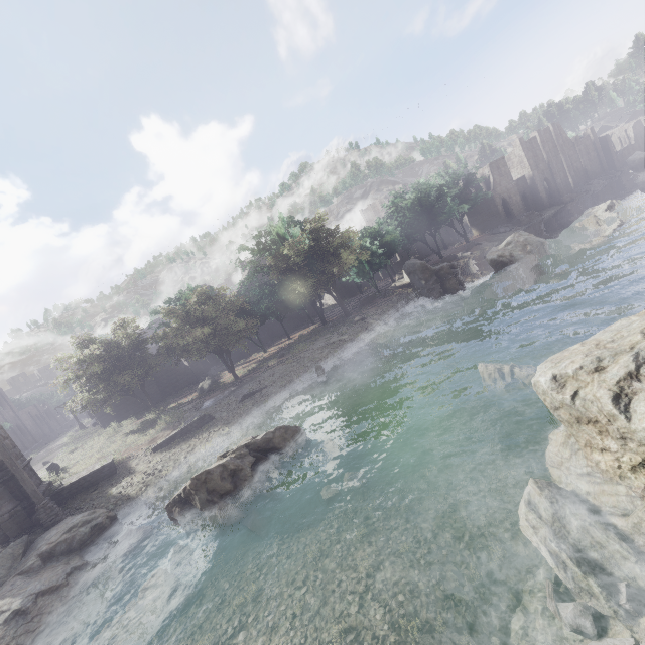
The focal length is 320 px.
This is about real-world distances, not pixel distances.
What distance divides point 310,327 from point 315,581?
32.5 m

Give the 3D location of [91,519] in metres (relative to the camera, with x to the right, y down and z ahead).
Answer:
(-9.98, 8.50, 13.91)

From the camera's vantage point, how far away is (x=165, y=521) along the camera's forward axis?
14.0 m

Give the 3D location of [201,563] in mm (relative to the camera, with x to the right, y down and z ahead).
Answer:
(-4260, 8467, 11312)

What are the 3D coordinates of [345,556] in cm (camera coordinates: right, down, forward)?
(61, 628, 865)

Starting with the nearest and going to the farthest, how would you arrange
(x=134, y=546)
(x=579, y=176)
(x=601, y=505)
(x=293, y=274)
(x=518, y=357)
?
(x=601, y=505) → (x=134, y=546) → (x=518, y=357) → (x=293, y=274) → (x=579, y=176)

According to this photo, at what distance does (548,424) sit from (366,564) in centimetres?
710

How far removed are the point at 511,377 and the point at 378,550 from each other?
8354 mm

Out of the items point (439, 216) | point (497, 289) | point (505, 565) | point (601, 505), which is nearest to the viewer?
point (601, 505)

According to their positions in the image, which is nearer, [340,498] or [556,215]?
[340,498]

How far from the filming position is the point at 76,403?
88.2 feet

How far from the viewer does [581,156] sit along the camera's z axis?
197 feet

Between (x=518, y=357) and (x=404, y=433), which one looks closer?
(x=404, y=433)

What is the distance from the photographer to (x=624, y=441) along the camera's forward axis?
5.88m

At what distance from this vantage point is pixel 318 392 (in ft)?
68.6

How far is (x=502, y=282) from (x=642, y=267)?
8.00 metres

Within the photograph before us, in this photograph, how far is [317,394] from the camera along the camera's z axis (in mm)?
20703

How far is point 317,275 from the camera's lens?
110 feet

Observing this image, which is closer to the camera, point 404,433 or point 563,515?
point 563,515

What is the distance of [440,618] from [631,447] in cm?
498

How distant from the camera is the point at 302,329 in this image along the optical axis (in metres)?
42.5

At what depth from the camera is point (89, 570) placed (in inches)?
468

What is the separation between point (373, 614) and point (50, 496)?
1886cm
